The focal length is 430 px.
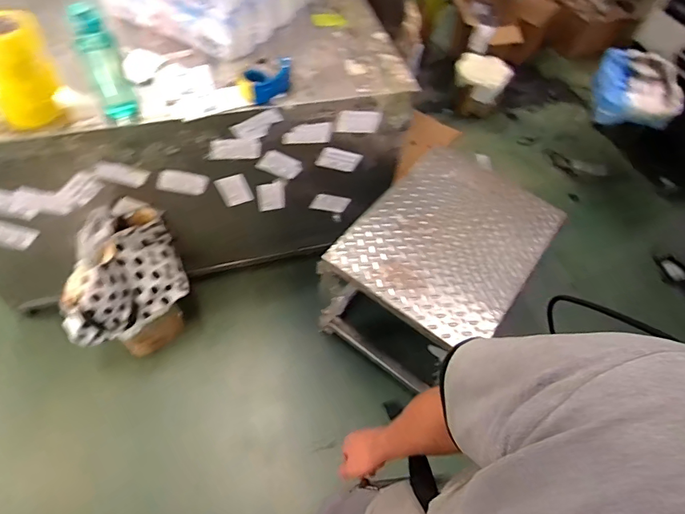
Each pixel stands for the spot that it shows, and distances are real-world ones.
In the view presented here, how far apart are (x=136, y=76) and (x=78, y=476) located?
1.220m

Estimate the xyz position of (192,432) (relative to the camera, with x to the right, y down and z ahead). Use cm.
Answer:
(-55.2, 64.4, 157.2)

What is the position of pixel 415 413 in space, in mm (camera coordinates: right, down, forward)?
(90, 191, 523)

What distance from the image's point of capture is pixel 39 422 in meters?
1.346

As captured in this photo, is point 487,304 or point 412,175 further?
point 412,175

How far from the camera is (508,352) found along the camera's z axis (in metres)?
0.333

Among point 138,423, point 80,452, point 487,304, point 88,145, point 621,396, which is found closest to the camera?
point 621,396

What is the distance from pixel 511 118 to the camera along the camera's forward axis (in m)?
2.560

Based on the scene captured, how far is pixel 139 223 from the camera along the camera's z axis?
1339 millimetres

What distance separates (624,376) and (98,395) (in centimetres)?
167.5

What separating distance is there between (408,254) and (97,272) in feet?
2.987

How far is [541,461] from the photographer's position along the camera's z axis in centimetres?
22.8

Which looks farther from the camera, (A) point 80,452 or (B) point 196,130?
(A) point 80,452

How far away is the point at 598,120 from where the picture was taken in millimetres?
2295

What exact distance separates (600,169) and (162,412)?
2.385 metres

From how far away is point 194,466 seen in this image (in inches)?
60.01

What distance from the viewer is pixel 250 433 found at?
1.618 m

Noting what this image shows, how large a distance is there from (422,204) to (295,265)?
635mm

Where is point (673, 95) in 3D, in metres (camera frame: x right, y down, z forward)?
(1.537, -0.749, 1.984)

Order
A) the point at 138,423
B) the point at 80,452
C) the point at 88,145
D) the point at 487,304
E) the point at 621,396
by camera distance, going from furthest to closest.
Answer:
the point at 138,423 > the point at 80,452 > the point at 487,304 > the point at 88,145 > the point at 621,396

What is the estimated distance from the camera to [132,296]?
4.364 feet

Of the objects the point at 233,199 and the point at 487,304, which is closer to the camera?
the point at 487,304

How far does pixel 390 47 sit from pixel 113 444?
1.602 meters
